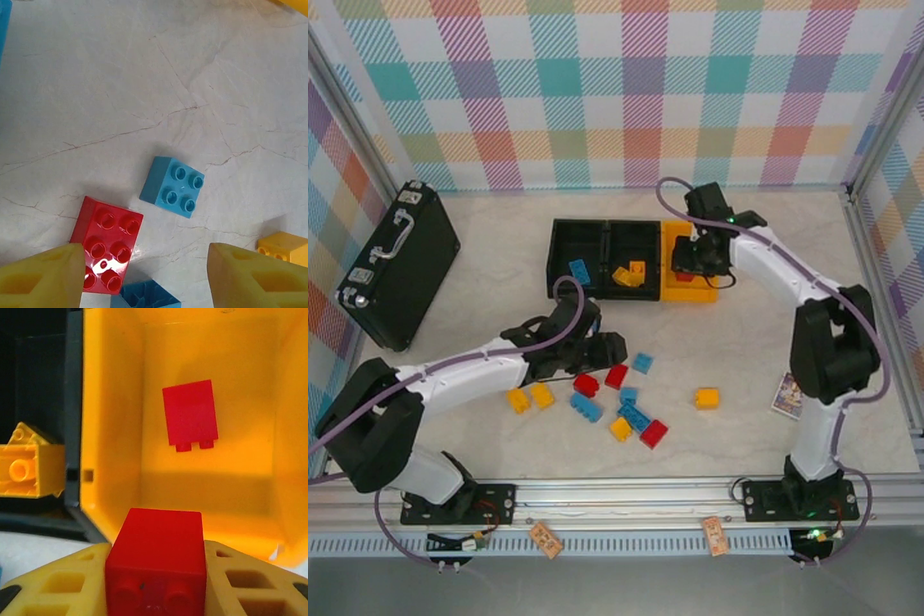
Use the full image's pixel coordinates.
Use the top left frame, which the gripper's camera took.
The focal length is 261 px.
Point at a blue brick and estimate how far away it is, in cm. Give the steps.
Location: (172, 186)
Opposite edges: (148, 175), (198, 194)
Size in pixels = √((198 − 148)² + (194 − 175)²) = 53 px
True size ≈ 3.6 cm
Distance = focal length × true size / size in pixels = 261 × 3.6 / 53 = 17.7 cm
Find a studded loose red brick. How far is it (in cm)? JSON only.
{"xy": [106, 241], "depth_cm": 14.2}
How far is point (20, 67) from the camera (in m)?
0.13
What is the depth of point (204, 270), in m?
0.21
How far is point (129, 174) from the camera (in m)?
0.17
